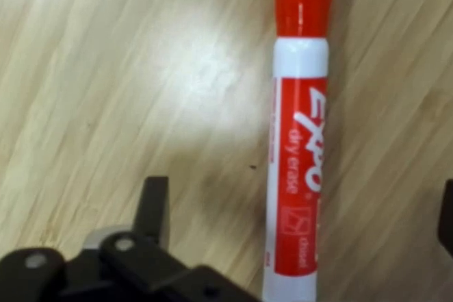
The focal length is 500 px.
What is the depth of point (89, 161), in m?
0.181
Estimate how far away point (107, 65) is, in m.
0.172
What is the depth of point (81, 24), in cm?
17.0
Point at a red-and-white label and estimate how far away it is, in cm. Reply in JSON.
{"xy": [304, 92], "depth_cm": 14.8}
